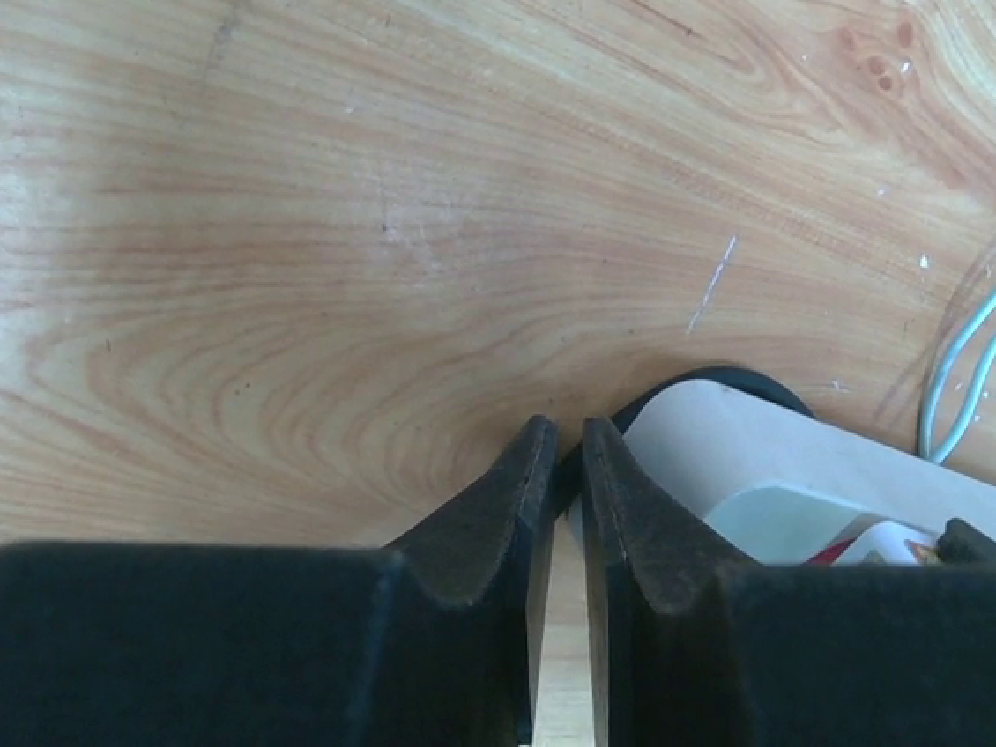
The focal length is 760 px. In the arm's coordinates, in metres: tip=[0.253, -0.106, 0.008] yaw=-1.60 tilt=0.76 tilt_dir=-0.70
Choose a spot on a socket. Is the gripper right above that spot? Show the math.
Socket: pixel (773, 462)
Spot straight below the gripper: (556, 417)
Gap right in the picture ≈ 0.024 m
Gap up in the picture ≈ 0.001 m
Picture right, in the arm's axes = (cos(yaw), sin(yaw)) = (cos(-1.60), sin(-1.60)) = (-0.029, -1.000)
Picture up, in the arm's axes = (-sin(yaw), cos(yaw)) = (1.000, -0.029)
Move = gap right × picture right + gap up × picture up = 0.024 × (-0.029, -1.000) + 0.001 × (1.000, -0.029) = (0.000, -0.024) m
New position = tip + move = (0.253, -0.106) + (0.000, -0.024) = (0.253, -0.130) m
Distance to move = √(0.000² + (-0.024)²) = 0.024 m
Lined up (within 0.02 m)? 0.024 ≥ 0.02, so no
